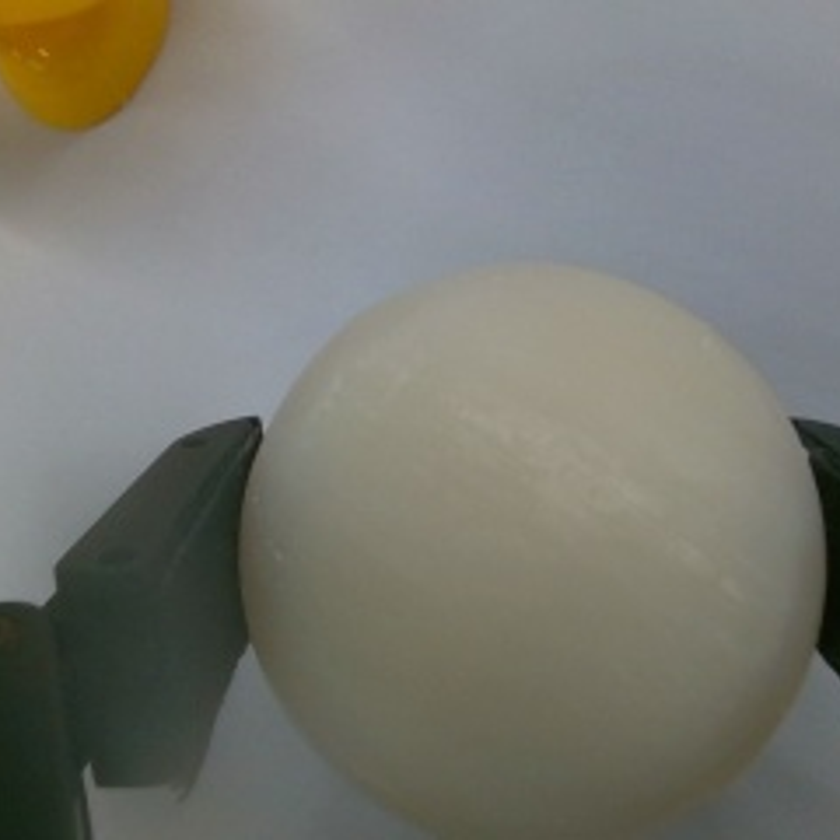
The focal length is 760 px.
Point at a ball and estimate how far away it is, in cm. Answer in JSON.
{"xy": [533, 547], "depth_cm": 7.1}
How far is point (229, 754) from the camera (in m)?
0.132
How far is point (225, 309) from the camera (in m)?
0.152
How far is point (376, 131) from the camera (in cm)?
16.0
